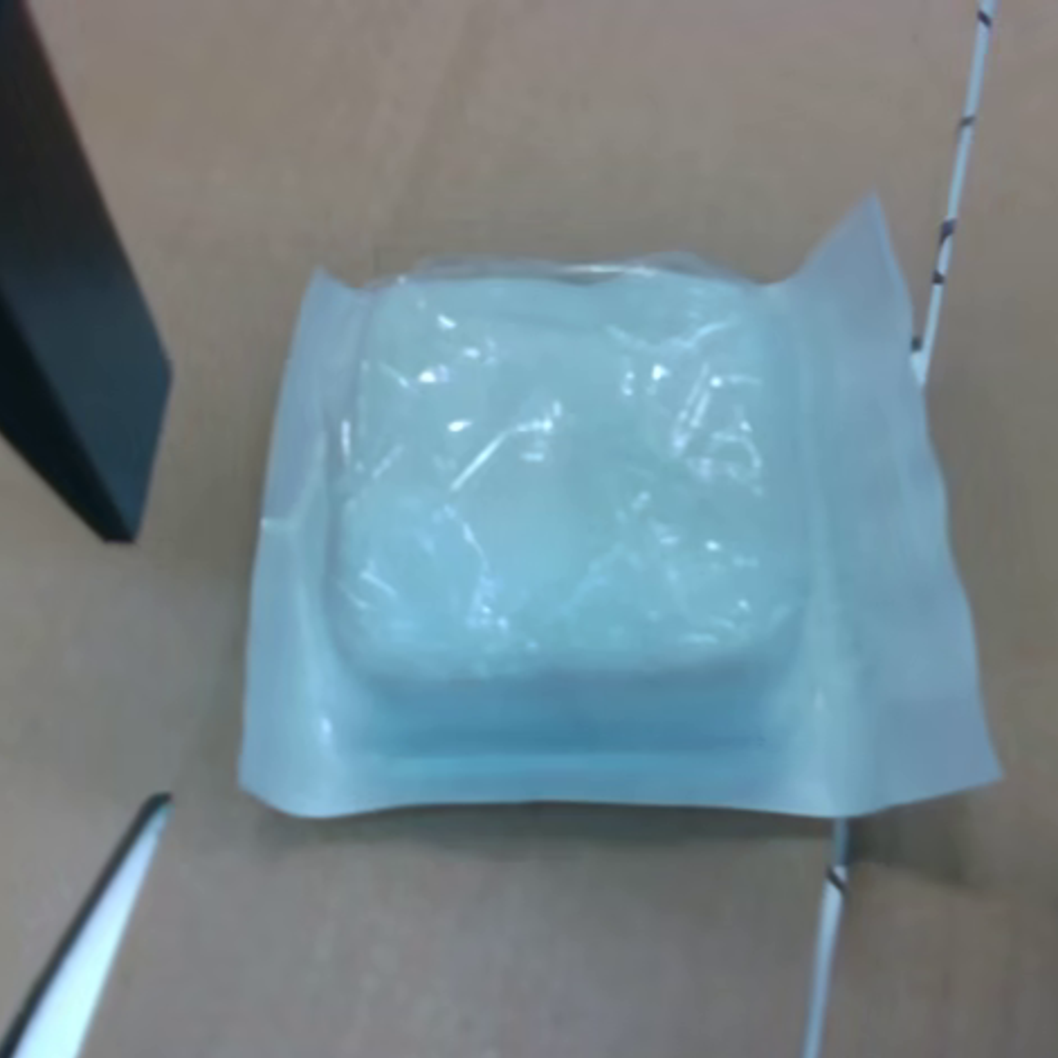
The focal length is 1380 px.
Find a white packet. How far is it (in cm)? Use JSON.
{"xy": [605, 522], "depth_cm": 14.9}
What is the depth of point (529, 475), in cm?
15.1
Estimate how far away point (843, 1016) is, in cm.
14.5
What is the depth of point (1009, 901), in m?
0.149
